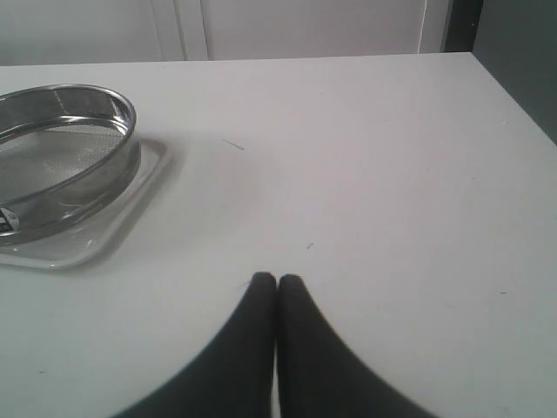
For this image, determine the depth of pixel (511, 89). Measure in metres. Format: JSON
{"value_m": 0.564}
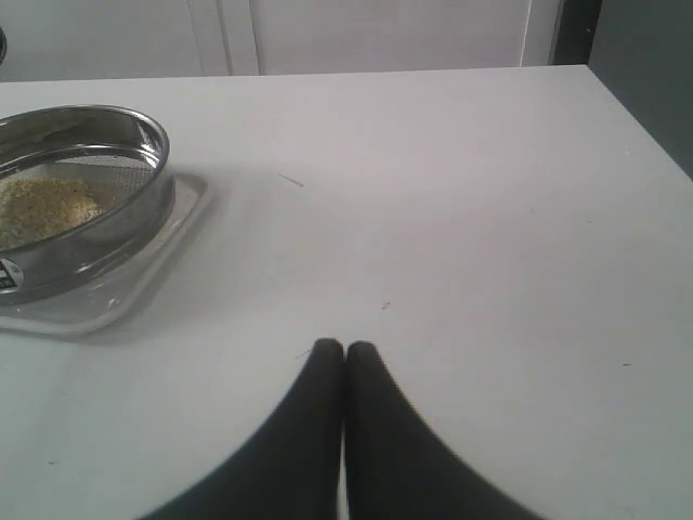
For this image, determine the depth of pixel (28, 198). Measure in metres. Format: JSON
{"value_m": 0.448}
